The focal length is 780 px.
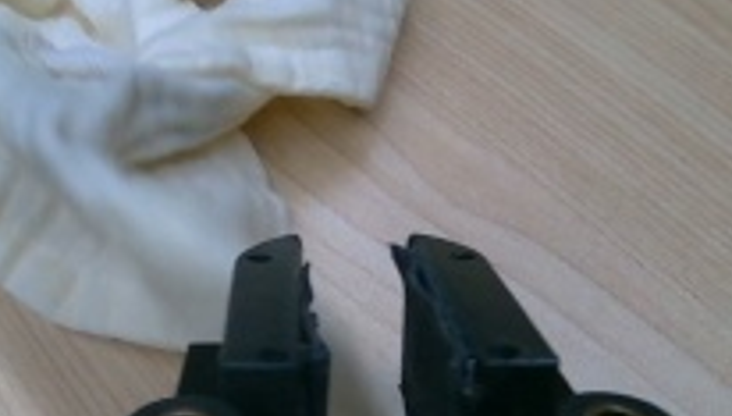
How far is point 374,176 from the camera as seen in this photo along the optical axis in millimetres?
182

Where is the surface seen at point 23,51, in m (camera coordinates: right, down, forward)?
(-0.075, -0.034, 0.164)

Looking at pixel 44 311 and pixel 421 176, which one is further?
pixel 421 176

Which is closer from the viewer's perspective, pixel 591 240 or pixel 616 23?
pixel 591 240

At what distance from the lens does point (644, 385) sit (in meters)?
0.158

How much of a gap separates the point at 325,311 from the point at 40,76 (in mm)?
78

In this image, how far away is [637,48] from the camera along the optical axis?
0.691 ft

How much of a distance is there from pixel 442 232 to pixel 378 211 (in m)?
0.015

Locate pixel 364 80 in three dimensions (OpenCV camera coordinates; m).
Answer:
(-0.001, -0.030, 0.183)

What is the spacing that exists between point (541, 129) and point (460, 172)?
25mm

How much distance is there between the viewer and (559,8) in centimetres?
21.7

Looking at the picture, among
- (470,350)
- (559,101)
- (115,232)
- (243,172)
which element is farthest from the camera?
(559,101)

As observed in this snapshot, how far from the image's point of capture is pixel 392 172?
18.3cm

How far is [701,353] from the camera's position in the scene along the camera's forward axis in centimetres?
16.3

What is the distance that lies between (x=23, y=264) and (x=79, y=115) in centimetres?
3.3

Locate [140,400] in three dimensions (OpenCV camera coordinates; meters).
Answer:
(-0.045, 0.038, 0.147)

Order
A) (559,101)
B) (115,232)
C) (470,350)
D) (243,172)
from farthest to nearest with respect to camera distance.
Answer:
(559,101)
(243,172)
(115,232)
(470,350)

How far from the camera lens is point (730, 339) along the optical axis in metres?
0.166

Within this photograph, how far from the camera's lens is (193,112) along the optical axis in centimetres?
16.6

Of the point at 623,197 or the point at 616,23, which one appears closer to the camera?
the point at 623,197

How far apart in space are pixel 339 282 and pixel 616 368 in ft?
0.193

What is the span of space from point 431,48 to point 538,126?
0.115 ft

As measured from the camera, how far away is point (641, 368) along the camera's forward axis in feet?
0.527
